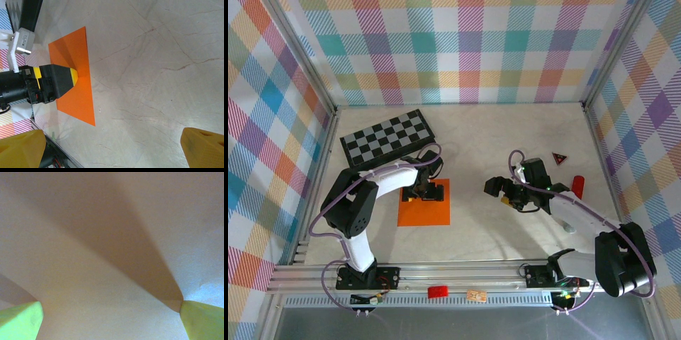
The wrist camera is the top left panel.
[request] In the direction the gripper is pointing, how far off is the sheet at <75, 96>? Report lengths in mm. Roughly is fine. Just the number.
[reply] 198
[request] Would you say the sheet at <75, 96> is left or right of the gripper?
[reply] left
